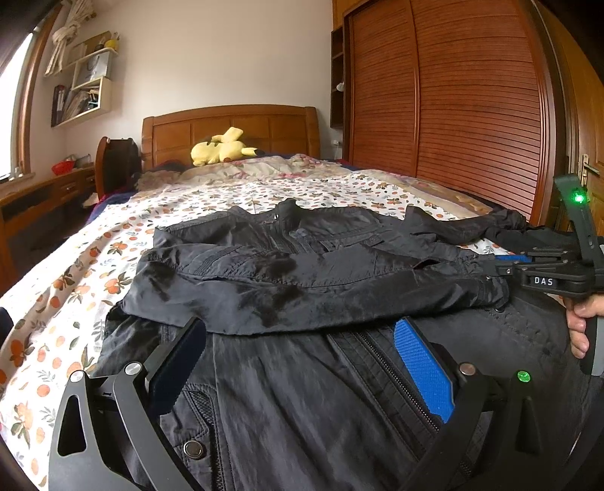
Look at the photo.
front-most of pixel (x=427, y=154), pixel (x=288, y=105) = pixel (x=427, y=154)
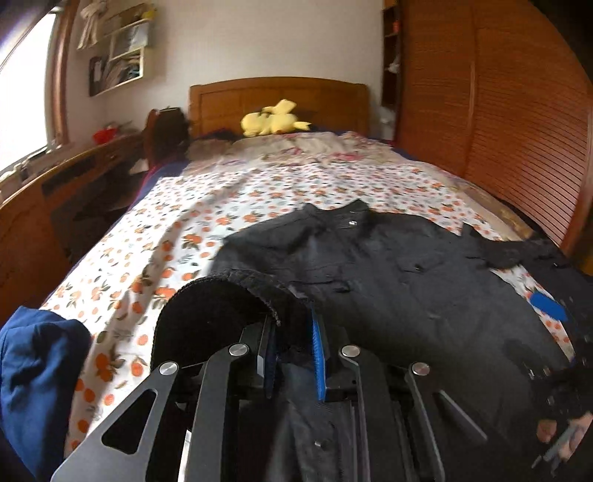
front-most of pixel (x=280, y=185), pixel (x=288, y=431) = pixel (x=288, y=431)
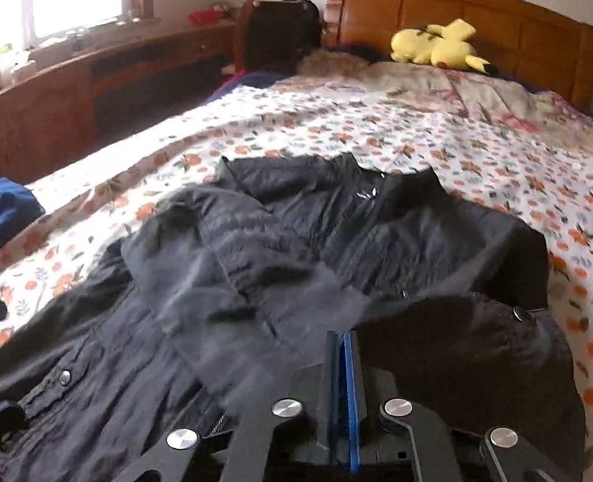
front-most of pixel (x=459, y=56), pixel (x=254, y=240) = pixel (x=254, y=240)
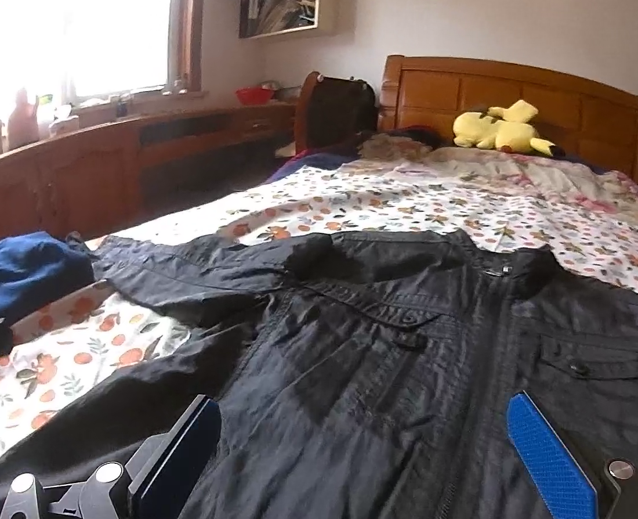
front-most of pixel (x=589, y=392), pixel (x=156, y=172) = pixel (x=589, y=392)
